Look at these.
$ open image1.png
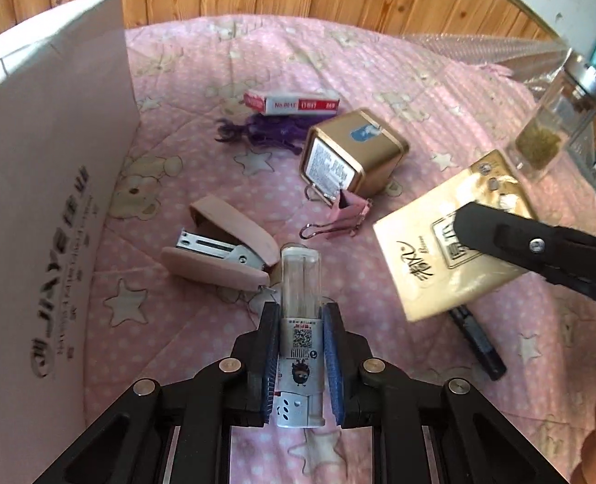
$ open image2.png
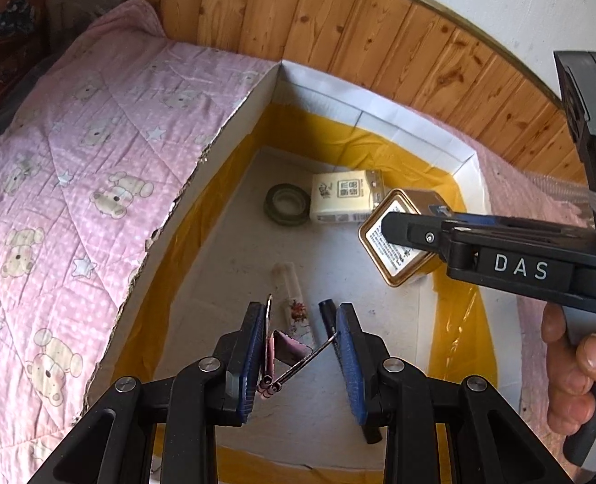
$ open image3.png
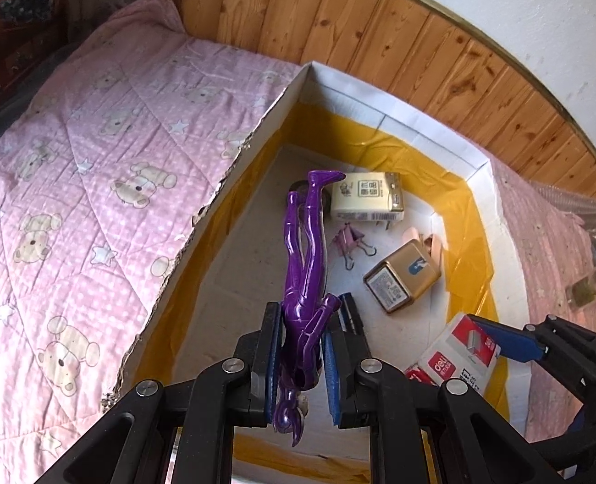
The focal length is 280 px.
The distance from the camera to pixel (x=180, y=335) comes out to 16 cm.
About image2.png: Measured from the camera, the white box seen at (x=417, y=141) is 26 cm away.
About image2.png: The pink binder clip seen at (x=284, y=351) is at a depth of 11 cm.
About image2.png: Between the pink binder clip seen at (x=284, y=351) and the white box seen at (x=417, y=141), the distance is 25 cm.
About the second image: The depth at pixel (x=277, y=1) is 36 cm.
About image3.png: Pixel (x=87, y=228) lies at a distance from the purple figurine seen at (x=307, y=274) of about 23 cm.
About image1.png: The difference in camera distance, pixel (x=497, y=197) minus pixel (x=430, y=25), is -29 cm.
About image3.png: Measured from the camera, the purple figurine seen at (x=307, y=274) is 11 cm away.
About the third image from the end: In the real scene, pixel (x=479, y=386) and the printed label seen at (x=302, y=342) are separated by 13 cm, point to point.
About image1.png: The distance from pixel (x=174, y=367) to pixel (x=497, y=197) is 17 cm.
